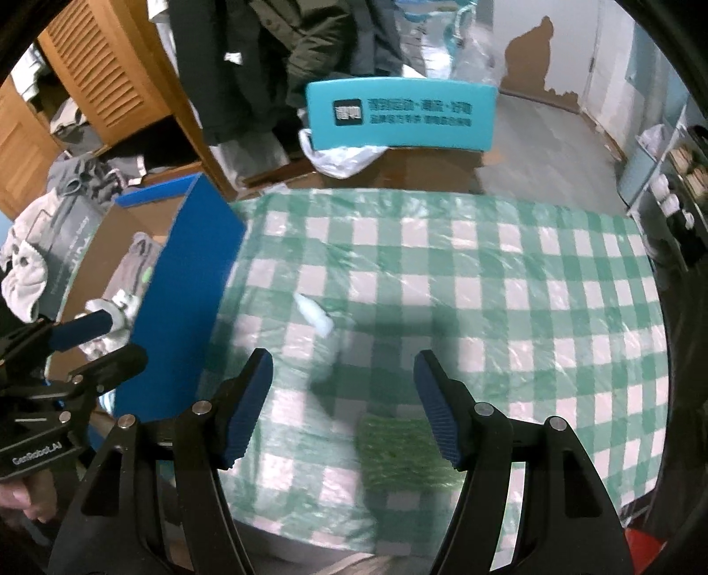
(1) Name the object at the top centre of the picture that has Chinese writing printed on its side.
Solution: It is a turquoise box.
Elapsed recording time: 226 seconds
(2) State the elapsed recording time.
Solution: The elapsed recording time is 226 seconds.
(3) i need the depth for the checked tablecloth @ (486, 288)
I need it in mm. Format: JSON
Solution: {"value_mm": 265}
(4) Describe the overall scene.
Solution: A black two-fingered gripper is held over a table with a green and white checked covering, where a small pale bottle-shaped object and a green translucent patch can be seen. Around the table are boxes, hanging dark clothes and a wooden cabinet with slatted doors. Shoes sit on a rack at the right.
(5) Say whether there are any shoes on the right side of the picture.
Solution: Yes, there are.
